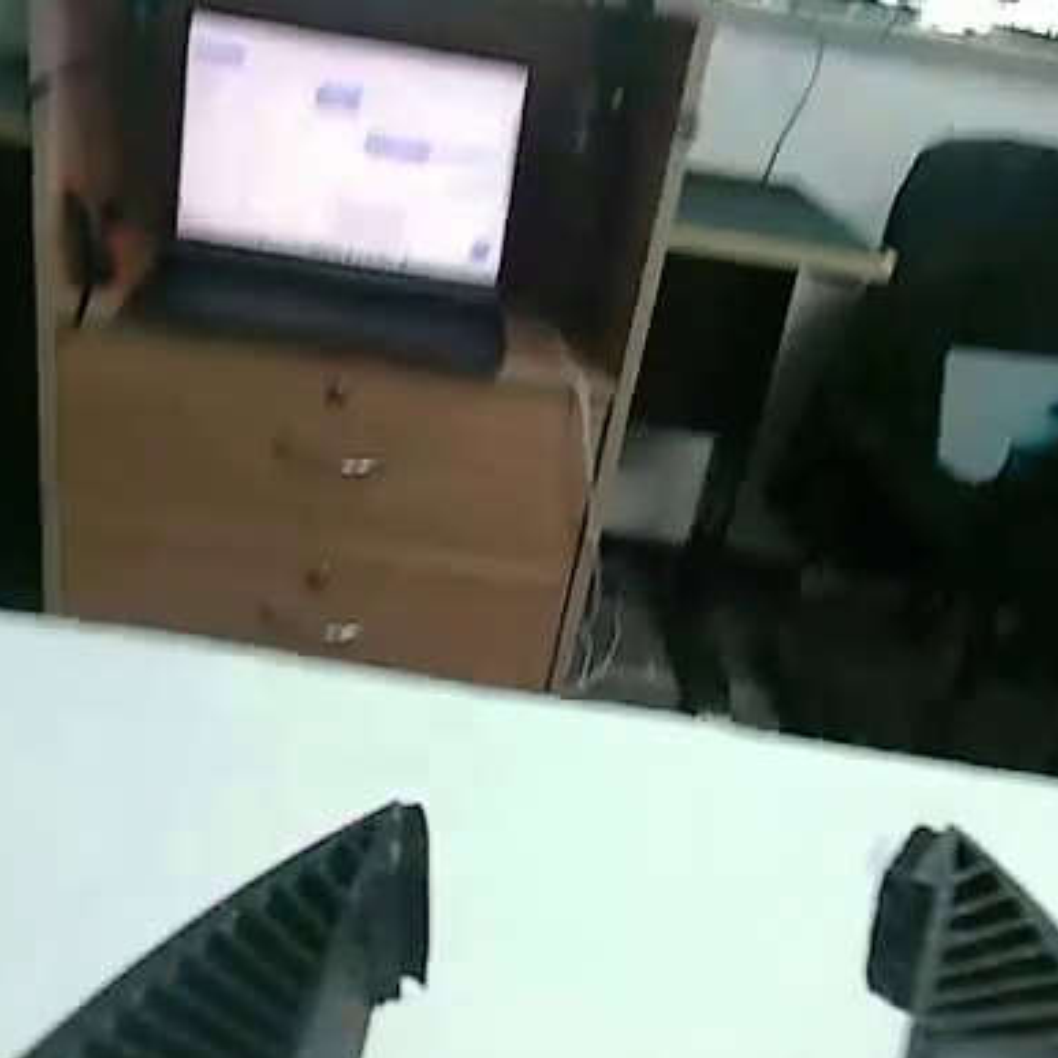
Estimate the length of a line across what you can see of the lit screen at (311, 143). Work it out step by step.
Physical size ≈ 32.5 cm
Edge pixels: (185, 122), (511, 176)
Apparent size = √((511 − 185)² + (176 − 122)²) = 330 px
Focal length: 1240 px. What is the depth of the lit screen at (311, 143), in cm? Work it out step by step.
Distance from the camera = focal length × physical size / apparent size = 1240 × 32.5 / 330 = 122.1 cm
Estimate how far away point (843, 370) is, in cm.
176.2
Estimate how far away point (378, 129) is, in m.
1.231
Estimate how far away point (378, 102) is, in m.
1.221
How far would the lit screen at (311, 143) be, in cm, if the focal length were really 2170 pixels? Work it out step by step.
Distance from the camera = focal length × physical size / apparent size = 2170 × 32.5 / 330 = 213.7 cm
